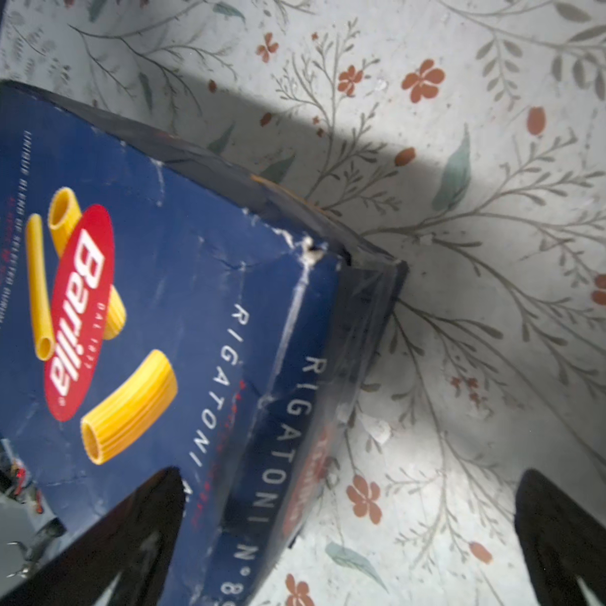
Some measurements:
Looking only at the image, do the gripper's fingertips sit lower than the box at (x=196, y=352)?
yes
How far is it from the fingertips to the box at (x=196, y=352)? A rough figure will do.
2 inches
